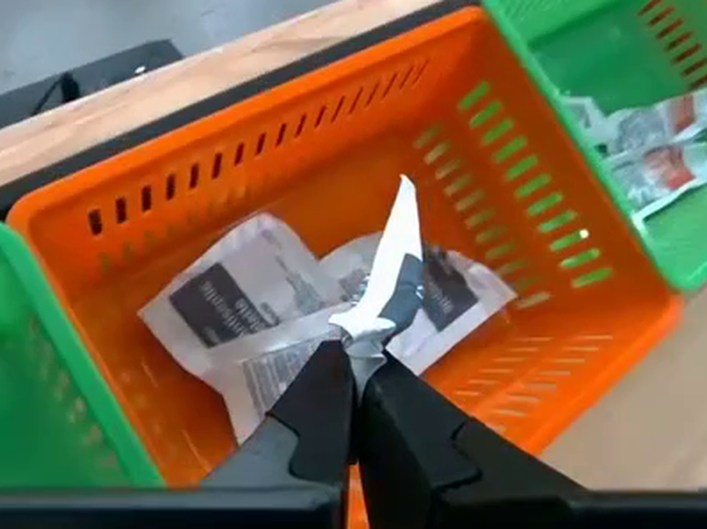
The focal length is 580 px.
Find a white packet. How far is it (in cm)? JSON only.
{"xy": [254, 284], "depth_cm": 17.9}
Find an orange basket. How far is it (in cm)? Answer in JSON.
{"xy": [428, 110], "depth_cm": 20.4}
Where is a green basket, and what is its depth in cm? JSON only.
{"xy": [638, 27], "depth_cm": 26.9}
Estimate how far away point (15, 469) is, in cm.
15.3
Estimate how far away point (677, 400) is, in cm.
23.2
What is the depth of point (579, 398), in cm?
15.2
